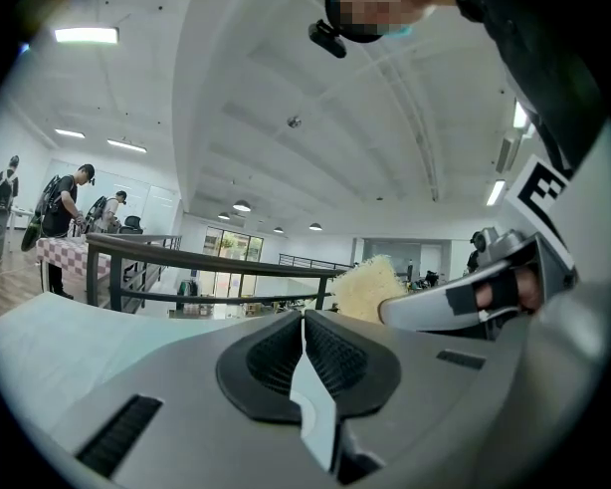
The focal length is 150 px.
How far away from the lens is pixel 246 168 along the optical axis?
4.165 meters

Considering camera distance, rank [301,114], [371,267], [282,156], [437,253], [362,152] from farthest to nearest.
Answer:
1. [437,253]
2. [282,156]
3. [362,152]
4. [301,114]
5. [371,267]

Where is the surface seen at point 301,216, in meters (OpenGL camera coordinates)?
(-0.210, 1.310, -6.858)

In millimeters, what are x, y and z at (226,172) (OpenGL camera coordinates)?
(-2684, 2420, -4367)

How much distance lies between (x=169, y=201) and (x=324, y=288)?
519.4cm

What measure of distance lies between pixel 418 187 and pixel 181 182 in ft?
21.603

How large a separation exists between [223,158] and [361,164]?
3988 millimetres

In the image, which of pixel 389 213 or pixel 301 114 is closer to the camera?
pixel 301 114

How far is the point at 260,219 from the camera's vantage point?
6.460 m

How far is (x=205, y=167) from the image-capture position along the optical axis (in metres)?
4.034

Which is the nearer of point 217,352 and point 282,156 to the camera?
point 217,352

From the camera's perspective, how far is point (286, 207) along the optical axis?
22.073 ft

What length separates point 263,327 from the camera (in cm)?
8.1

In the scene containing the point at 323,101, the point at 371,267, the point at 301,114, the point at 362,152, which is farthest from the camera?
the point at 362,152

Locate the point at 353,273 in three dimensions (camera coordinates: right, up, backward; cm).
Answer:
(4.6, -2.8, -13.9)

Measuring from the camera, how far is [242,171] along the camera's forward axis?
4.321m

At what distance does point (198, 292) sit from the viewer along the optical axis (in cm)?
548.8

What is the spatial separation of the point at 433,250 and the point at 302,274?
591.4cm

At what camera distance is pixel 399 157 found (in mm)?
2999

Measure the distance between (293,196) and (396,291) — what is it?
20.171ft

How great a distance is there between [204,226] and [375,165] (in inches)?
258.11

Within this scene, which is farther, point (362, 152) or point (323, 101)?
point (362, 152)

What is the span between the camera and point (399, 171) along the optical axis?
3530 mm
